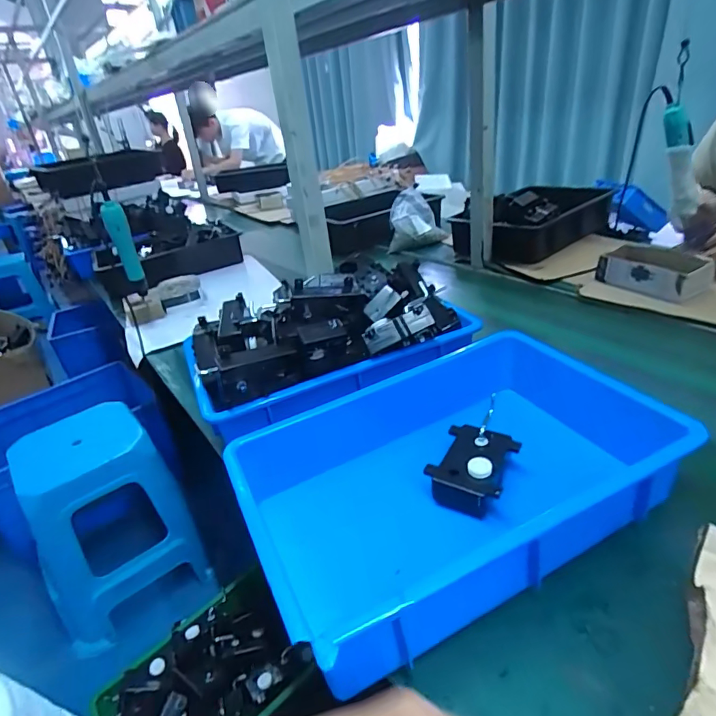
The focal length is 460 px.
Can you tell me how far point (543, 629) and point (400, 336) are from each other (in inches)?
14.46

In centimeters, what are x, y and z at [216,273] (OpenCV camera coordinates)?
(-43.5, -26.1, 141.8)

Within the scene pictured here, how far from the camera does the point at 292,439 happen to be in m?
0.61

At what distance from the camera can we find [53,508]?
1081 mm

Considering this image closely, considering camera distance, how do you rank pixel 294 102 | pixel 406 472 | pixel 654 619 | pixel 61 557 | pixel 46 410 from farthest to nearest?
pixel 46 410 > pixel 294 102 > pixel 61 557 > pixel 406 472 > pixel 654 619

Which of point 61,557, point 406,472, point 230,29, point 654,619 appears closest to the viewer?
point 654,619

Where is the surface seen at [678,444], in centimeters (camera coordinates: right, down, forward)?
(29.4, 8.0, 42.3)

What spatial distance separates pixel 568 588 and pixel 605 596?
0.03 m

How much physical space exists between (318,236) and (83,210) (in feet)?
4.47

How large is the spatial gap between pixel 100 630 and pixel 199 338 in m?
1.03

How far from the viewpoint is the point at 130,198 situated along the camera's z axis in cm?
185.7

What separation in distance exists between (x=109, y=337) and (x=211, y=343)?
1.80 meters

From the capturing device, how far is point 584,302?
928mm

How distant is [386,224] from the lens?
1.46 meters

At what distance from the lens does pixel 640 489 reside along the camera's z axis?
16.35 inches

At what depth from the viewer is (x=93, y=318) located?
2.25 metres

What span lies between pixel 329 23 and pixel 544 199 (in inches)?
25.21

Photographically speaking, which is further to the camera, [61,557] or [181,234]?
[181,234]

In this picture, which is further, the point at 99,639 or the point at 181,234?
the point at 181,234

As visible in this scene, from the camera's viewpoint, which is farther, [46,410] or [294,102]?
[46,410]

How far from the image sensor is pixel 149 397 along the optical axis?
148.4cm

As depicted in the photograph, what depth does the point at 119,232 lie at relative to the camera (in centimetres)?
94.9

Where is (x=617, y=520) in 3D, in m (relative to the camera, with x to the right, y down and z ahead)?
(0.250, 0.156, 0.444)
